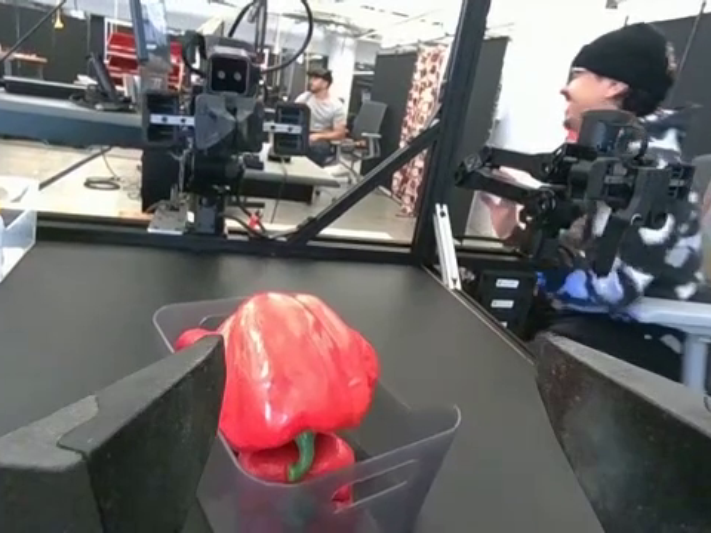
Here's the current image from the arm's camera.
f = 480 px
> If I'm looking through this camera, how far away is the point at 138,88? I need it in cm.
111.6
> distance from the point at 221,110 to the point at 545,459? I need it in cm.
45.5
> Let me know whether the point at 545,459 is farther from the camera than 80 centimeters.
no
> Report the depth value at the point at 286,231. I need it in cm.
78.3
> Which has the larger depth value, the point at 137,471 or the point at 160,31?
point at 160,31
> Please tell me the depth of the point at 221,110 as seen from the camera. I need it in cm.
51.0
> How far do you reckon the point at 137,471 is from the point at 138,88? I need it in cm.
124.0
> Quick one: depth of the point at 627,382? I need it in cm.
8.1
